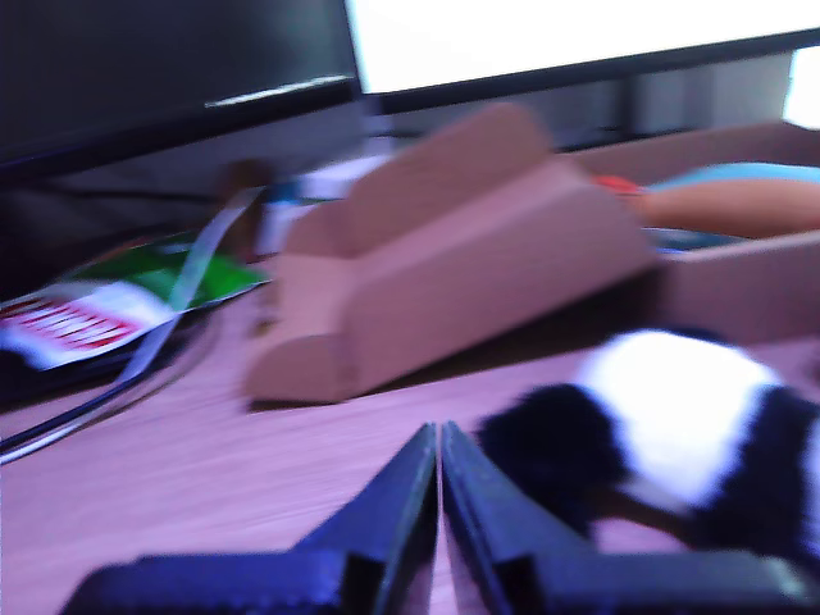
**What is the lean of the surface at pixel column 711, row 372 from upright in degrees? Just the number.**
83

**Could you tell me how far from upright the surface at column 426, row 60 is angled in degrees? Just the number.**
1

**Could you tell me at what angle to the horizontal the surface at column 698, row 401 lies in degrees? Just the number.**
27

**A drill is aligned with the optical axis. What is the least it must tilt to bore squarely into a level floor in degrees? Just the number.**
59

